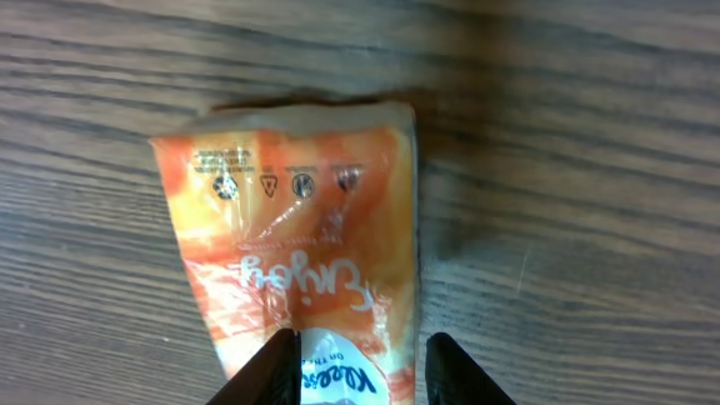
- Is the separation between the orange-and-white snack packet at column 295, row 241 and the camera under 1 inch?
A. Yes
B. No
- B
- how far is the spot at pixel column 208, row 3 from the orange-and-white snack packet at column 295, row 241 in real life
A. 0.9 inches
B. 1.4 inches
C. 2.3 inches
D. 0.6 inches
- C
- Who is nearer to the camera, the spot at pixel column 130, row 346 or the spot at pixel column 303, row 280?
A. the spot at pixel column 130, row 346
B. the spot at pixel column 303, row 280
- B
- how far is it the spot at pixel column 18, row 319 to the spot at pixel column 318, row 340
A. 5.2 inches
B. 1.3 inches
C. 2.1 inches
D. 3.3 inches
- A
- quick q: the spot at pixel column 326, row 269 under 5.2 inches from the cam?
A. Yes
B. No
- A
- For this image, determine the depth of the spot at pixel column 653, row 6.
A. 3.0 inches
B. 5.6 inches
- A
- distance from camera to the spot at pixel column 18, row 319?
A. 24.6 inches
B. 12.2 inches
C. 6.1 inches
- C
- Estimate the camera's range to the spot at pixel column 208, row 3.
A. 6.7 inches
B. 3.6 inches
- B
